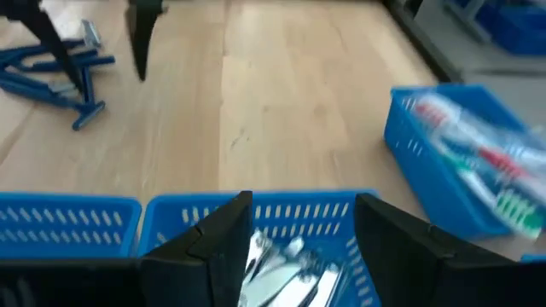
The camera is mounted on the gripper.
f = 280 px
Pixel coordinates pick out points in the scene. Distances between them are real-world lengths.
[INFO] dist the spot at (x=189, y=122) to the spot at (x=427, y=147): 229 mm.
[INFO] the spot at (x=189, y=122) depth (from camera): 293 mm.
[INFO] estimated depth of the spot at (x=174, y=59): 359 mm.
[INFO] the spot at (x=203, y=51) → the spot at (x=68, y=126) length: 187 mm.
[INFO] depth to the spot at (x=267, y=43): 407 mm.
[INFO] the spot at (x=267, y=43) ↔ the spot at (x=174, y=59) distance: 136 mm.
